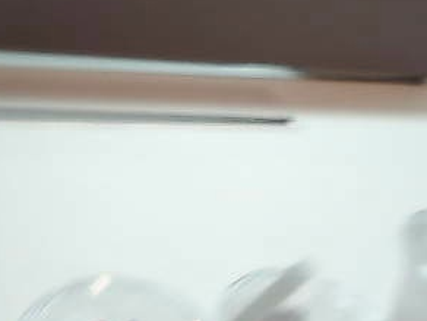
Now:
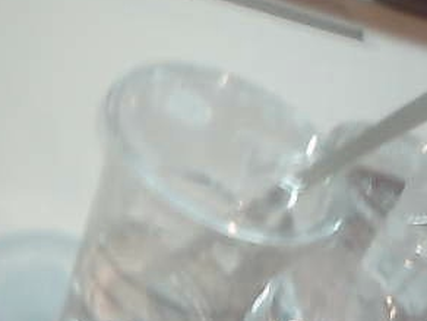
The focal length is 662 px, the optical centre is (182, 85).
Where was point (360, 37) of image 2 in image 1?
[286, 123]
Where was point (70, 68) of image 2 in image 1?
[16, 248]
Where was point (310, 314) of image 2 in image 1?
out of view
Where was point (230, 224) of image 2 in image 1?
out of view
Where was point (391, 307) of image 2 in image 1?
out of view
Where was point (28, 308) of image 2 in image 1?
out of view
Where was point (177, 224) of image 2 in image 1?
out of view
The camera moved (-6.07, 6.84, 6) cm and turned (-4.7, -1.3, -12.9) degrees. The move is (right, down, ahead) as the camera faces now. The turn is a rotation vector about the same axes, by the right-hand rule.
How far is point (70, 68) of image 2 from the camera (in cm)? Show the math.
Match in image 1: (16, 248)
Lens distortion: small
Without the rotation = (16, 248) rotated by (4.7, 1.3, 12.9) degrees = (9, 153)
Disparity in y = 153 - 68 = 85 px
Pixels from centre = 153 - 85 = 68 px
Depth = (focal length · move down - pixels from centre · move ahead) / disparity = (662 · 6.84 - 68 · 6) / 85 = (4528.08 - 408) / 85 = 4120.08 / 85 = 48.5 cm
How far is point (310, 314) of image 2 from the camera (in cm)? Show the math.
Match in image 1: out of view, so can't triangulate
Depth ≈ 31.1 cm
